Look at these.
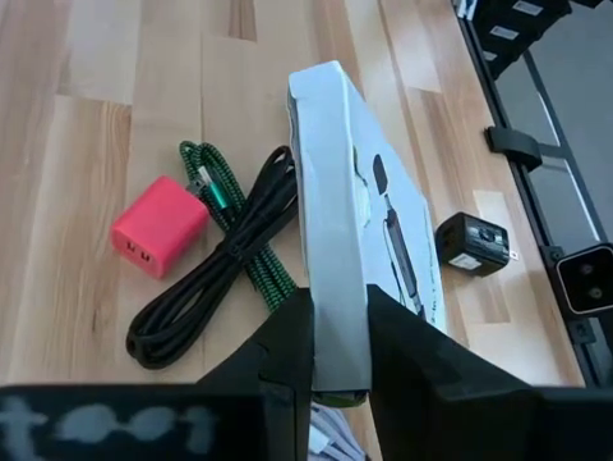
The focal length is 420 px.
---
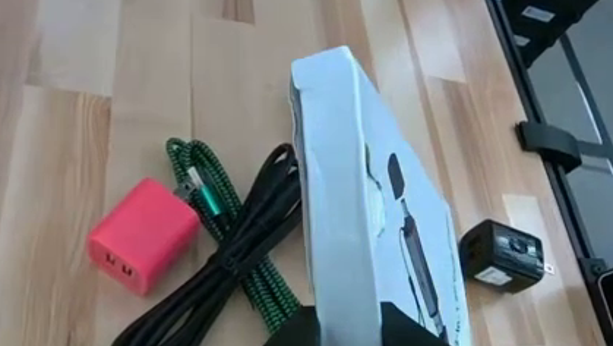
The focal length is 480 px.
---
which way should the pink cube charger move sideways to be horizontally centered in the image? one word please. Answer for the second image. Right
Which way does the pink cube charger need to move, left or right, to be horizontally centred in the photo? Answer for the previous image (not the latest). Right
